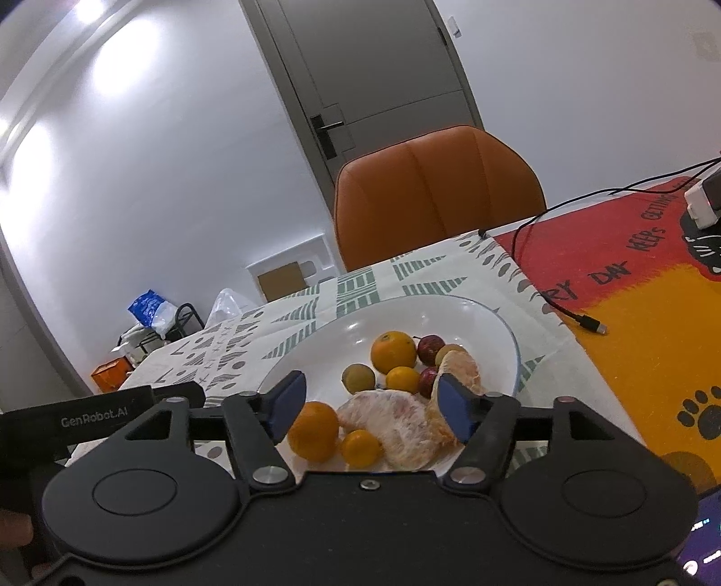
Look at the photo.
- closer one (the spot at pixel x=139, y=207, the spot at pixel x=483, y=104): spot at pixel x=483, y=104
- far object the spot at pixel x=330, y=222 vs the spot at pixel x=509, y=229: spot at pixel x=330, y=222
- the spot at pixel x=320, y=277 range from camera (metres): 1.8
- sensor-to-spot at pixel x=168, y=51 distance (metres): 1.2
- depth of the spot at pixel x=425, y=256 (metres): 0.5
